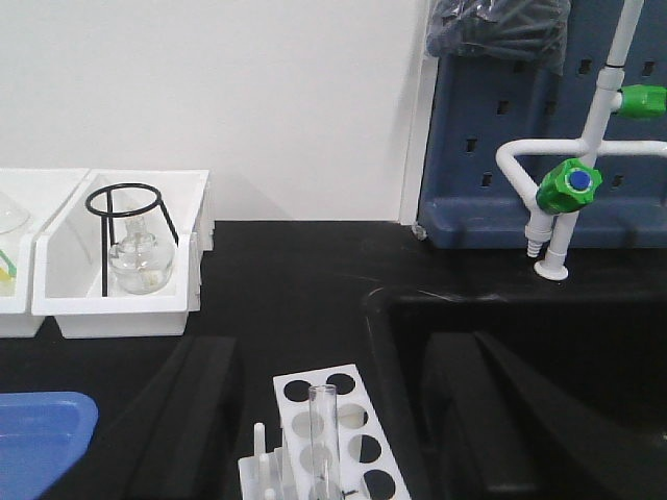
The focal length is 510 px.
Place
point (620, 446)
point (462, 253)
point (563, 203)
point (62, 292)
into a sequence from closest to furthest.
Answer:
point (620, 446) → point (563, 203) → point (62, 292) → point (462, 253)

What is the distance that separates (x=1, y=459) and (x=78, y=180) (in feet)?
1.202

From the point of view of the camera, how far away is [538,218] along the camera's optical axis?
493 mm

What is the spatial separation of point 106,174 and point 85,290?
0.163 m

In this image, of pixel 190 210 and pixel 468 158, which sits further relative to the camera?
pixel 468 158

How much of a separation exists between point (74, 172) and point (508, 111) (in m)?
0.599

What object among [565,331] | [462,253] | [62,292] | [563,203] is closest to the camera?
[563,203]

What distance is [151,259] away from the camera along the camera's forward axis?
623 mm

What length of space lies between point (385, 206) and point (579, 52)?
1.124ft

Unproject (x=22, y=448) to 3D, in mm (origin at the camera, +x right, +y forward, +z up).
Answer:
(-269, 449, -184)

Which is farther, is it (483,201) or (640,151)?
(483,201)

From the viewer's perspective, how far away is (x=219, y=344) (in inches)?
4.29

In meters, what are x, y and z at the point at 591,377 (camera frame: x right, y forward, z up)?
(0.364, 0.734, -0.199)

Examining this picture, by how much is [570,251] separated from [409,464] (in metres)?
0.453

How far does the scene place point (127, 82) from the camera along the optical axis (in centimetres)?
70.0

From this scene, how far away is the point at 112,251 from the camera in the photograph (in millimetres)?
593

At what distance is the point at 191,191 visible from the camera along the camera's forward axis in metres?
0.704

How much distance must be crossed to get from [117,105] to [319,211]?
0.328 metres

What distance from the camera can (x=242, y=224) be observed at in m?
0.809

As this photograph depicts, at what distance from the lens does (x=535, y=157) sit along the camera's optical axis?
76.5 centimetres

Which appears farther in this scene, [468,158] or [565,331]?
[468,158]

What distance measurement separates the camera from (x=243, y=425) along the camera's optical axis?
1.613ft

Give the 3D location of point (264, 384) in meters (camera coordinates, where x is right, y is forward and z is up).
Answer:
(-0.071, 0.527, -0.152)
